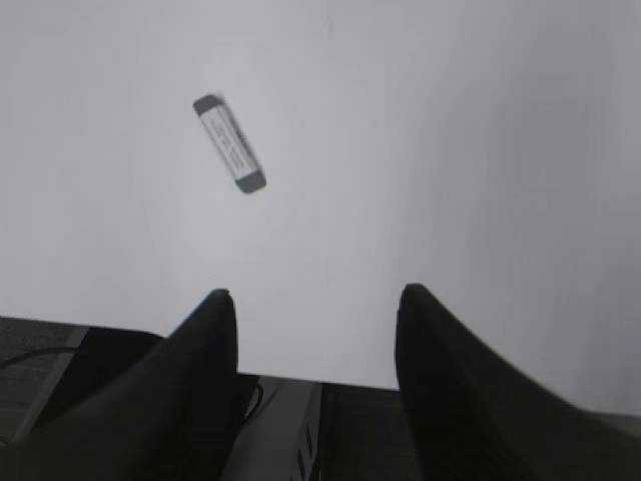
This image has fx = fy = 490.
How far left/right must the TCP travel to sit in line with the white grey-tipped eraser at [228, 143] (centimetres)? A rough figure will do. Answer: Estimate: 5cm left.
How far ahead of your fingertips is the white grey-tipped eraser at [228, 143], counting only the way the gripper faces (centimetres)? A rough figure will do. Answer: Roughly 19cm ahead of the tips.
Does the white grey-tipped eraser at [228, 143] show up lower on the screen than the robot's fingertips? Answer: No.
